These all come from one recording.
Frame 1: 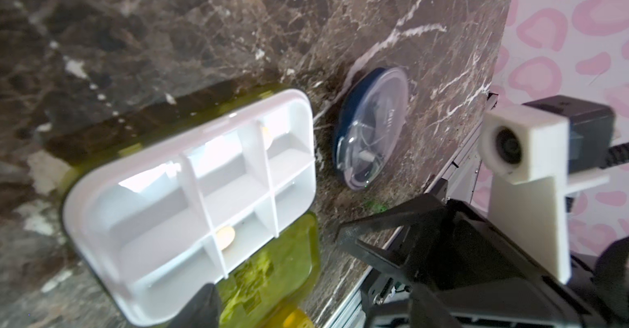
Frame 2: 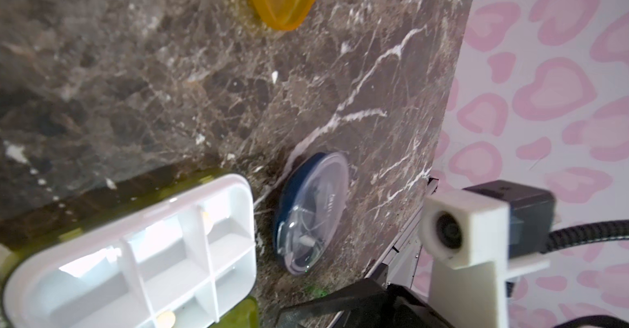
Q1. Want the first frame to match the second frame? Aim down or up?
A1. Up

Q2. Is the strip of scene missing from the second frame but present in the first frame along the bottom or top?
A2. Bottom

